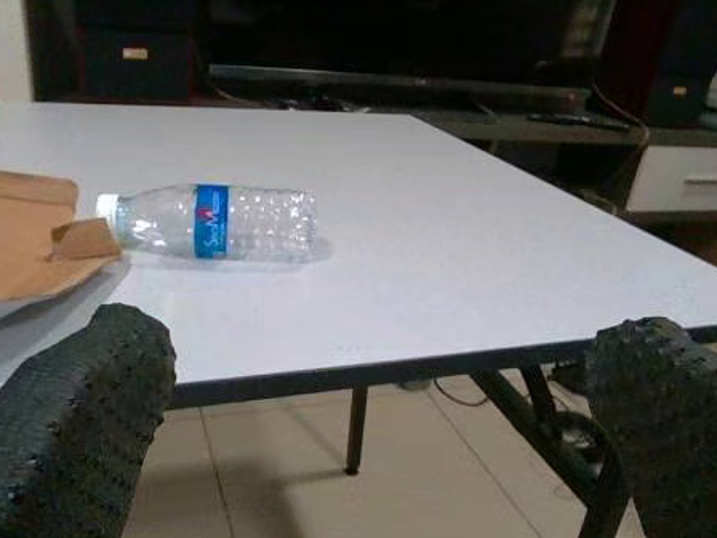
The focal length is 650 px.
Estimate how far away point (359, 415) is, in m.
1.231
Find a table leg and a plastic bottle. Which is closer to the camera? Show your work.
Table leg: pixel (357, 420), depth ≈ 123.5 cm
Plastic bottle: pixel (183, 220), depth ≈ 45.8 cm
Comparison: 45.8 < 123.5
Closer: plastic bottle
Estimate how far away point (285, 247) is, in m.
0.475
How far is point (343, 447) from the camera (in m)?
1.352
